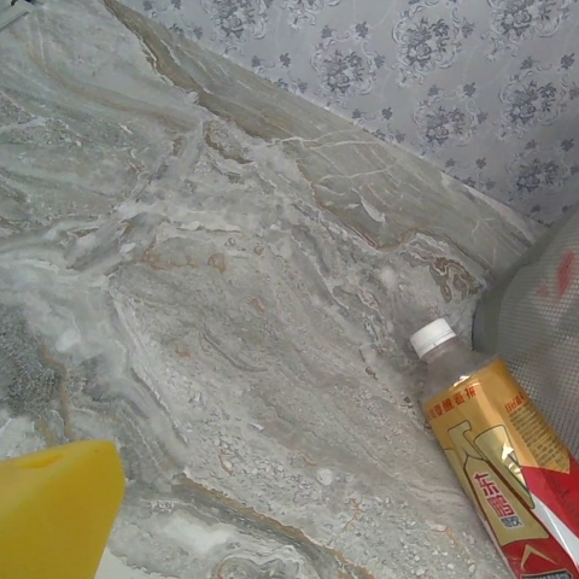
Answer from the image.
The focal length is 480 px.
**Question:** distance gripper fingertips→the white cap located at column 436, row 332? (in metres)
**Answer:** 0.247 m

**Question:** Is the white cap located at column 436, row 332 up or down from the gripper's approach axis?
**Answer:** down

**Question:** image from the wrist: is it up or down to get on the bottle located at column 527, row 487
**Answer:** down

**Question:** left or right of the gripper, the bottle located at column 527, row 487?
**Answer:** right

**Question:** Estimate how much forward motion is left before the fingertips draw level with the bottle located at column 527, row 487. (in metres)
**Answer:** 0.137 m

